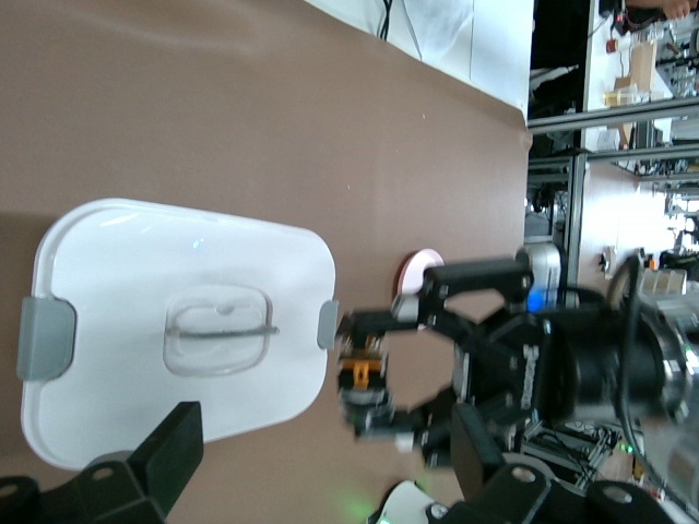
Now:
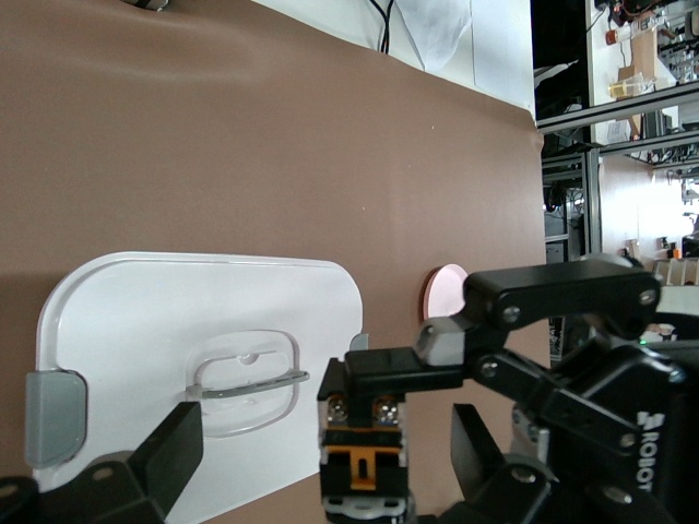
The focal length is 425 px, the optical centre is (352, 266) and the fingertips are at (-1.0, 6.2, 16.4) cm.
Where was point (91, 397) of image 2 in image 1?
[79, 325]
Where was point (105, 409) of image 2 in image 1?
[91, 337]
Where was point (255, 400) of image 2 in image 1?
[227, 347]
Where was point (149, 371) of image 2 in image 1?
[132, 309]
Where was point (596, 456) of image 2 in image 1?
[499, 374]
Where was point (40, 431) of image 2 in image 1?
[32, 348]
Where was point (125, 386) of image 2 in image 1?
[110, 320]
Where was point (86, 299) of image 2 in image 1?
[80, 239]
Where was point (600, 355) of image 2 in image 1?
[504, 315]
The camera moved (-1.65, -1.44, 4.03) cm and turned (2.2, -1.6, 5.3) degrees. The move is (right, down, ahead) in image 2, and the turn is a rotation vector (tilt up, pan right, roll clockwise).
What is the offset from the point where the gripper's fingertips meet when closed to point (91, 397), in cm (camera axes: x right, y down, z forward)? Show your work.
In image 1: (79, 325)
Lens distortion: small
With the camera's turn undone = (79, 325) rotated by (-2.2, 1.6, -5.3) degrees = (101, 365)
Disparity in y = 365 - 397 = -32 px
Pixels from centre = 365 - 266 = 99 px
Depth = (focal length * move down - pixels from centre * move ahead) / disparity = (425 * (-1.44) - 99 * 4.03) / (-32) = (-612 - 398.97) / (-32) = -1010.97 / (-32) = 31.6 cm
Right of the camera ≈ -19.7 cm
Down from the camera ≈ 9.9 cm
Offset = (right, down, depth) - fingertips = (-19.7, 9.9, 31.6) - (-1.0, 6.2, 16.4) = (-18.7, 3.7, 15.2) cm
Between the fingers? no
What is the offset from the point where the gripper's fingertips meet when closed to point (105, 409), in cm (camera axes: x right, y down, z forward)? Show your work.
In image 1: (91, 337)
Lens distortion: small
With the camera's turn undone = (91, 337) rotated by (-2.2, 1.6, -5.3) degrees = (113, 376)
Disparity in y = 376 - 409 = -33 px
Pixels from centre = 376 - 266 = 110 px
Depth = (focal length * move down - pixels from centre * move ahead) / disparity = (425 * (-1.44) - 110 * 4.03) / (-33) = (-612 - 443.3) / (-33) = -1055.3 / (-33) = 32.0 cm
Right of the camera ≈ -18.8 cm
Down from the camera ≈ 11.0 cm
Offset = (right, down, depth) - fingertips = (-18.8, 11.0, 32.0) - (-1.0, 6.2, 16.4) = (-17.8, 4.8, 15.6) cm
Between the fingers? no
